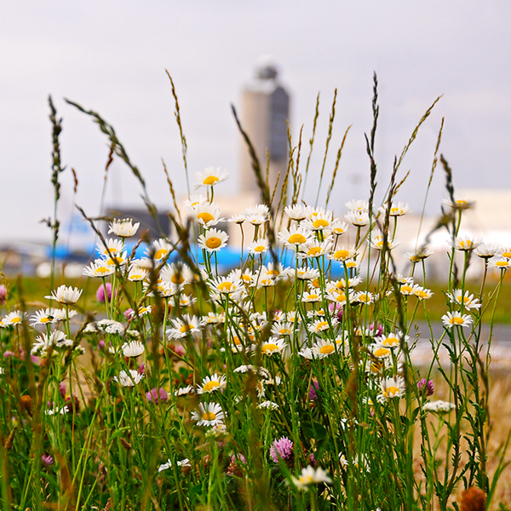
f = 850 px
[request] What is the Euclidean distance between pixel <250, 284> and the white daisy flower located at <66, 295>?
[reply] 26 cm
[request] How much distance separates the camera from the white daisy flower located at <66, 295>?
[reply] 109 cm
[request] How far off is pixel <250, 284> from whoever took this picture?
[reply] 120 cm
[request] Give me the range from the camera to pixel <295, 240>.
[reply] 115 cm
